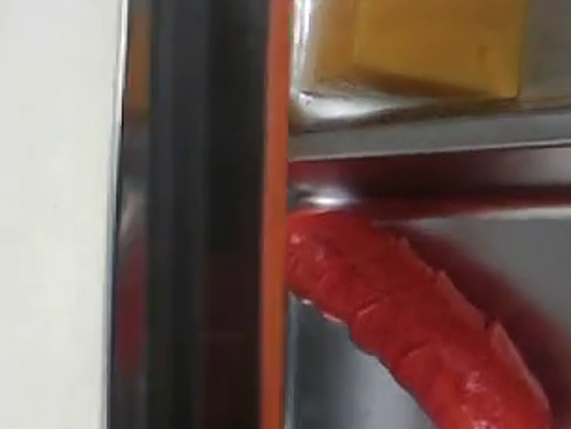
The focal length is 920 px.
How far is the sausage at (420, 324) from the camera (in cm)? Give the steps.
Physical size: about 2.6 cm
Edges: (383, 364), (454, 289)
Size in pixels = sqrt((454 - 383)^2 + (364 - 289)^2) = 103 px
Distance from the camera = focal length * physical size / size in pixels = 920 * 2.6 / 103 = 23.2 cm
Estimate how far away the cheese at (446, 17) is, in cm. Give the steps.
Physical size: about 5.0 cm
Edges: (319, 6), (523, 25)
Size in pixels = sqrt((523 - 319)^2 + (25 - 6)^2) = 205 px
Distance from the camera = focal length * physical size / size in pixels = 920 * 5.0 / 205 = 22.4 cm
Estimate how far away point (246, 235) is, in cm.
7.8
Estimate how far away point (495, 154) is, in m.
0.192
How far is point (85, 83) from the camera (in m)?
0.358
